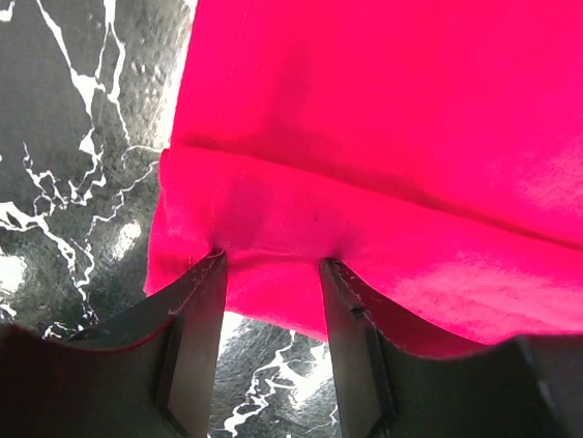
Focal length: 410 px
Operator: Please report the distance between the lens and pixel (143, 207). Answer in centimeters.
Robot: 14.7 centimeters
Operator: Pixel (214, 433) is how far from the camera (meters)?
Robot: 0.227 meters
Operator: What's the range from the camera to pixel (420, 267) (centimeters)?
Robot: 14.1 centimeters
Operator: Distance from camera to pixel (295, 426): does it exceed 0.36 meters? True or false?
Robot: false
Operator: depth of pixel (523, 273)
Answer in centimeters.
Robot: 14.0 centimeters
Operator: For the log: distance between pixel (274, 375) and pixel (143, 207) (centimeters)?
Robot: 10.3 centimeters
